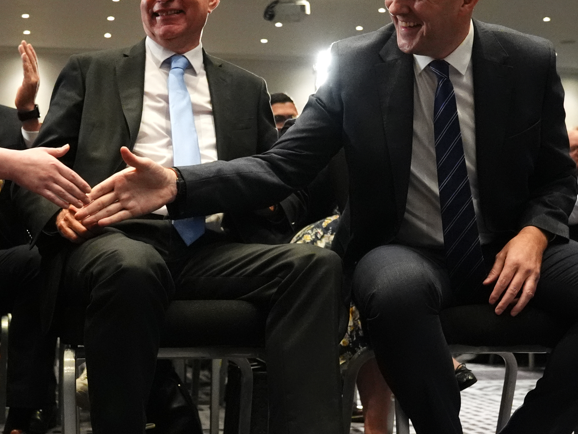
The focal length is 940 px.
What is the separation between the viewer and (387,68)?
2.06 meters

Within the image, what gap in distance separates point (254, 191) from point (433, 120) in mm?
420

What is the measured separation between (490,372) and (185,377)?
77.7 inches

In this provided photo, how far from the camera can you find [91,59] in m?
2.14

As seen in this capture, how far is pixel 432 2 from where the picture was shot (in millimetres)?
2015

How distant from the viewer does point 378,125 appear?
2025 millimetres

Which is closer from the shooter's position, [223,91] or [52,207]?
[52,207]

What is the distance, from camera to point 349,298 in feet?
7.76

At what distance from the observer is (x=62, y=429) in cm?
168

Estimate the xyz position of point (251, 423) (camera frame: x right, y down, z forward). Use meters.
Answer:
(-0.10, 0.55, 2.49)

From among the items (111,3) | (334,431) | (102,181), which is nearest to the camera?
(334,431)

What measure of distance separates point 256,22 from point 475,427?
385 inches

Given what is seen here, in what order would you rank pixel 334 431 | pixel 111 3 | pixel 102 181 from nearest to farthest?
pixel 334 431
pixel 102 181
pixel 111 3

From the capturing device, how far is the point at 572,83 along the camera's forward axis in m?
15.5

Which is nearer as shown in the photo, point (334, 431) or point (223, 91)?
point (334, 431)

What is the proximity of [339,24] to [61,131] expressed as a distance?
11090mm

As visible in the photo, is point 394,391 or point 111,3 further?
point 111,3

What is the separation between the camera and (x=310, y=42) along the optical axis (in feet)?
44.6

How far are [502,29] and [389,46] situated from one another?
0.28 meters

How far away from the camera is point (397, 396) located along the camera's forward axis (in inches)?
71.9

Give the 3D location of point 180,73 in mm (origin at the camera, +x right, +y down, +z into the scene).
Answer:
(-254, -331, 2184)

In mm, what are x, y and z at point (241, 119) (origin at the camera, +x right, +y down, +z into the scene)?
(-111, -224, 2180)

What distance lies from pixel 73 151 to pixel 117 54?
26 cm
